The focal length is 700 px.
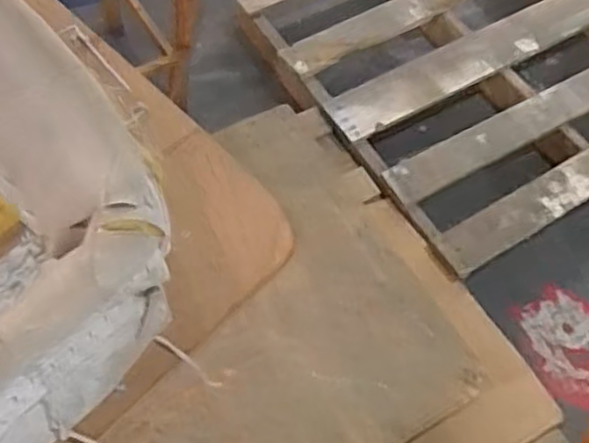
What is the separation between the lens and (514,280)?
186.7cm

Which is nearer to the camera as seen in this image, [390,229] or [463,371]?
[463,371]

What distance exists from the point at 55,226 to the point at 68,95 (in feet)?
0.349

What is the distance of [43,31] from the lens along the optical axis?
1.799ft

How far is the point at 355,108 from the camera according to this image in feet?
6.058

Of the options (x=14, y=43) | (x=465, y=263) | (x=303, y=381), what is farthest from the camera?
(x=465, y=263)

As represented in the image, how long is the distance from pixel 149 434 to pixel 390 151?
1.050m

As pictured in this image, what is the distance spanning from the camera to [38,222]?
0.539m

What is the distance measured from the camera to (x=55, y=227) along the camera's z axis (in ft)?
1.752

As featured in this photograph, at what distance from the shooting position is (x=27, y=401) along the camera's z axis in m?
0.468

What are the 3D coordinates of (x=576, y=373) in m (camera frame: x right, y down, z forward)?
(0.636, 0.341, 1.769)

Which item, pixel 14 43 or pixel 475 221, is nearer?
pixel 14 43

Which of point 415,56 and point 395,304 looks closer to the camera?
point 395,304

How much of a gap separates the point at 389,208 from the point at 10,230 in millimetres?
1284

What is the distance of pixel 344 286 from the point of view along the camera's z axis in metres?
1.529

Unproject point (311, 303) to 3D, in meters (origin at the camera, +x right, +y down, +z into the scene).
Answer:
(0.028, 0.168, 1.503)

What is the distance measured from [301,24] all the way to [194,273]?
5.691 feet

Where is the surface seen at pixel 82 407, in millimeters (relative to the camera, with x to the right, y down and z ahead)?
(-152, 133, 497)

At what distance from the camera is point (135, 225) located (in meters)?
0.488

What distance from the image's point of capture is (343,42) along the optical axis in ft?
6.410

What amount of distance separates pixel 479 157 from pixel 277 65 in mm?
596

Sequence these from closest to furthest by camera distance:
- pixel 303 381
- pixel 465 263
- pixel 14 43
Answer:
pixel 14 43, pixel 303 381, pixel 465 263

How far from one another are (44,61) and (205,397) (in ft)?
3.094
